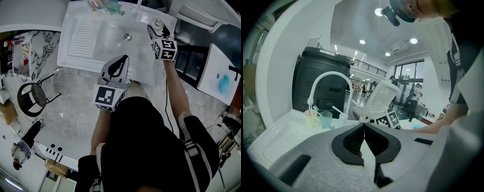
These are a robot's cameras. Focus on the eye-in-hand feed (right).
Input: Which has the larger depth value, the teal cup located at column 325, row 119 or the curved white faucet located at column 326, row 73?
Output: teal cup
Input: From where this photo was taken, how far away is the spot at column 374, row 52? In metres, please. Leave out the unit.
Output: 4.959
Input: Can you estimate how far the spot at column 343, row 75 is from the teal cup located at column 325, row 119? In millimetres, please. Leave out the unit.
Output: 283
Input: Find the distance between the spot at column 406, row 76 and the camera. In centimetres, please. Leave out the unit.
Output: 434.7
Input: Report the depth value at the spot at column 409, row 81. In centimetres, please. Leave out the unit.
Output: 405.0
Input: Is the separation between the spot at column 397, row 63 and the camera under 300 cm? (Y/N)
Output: N.
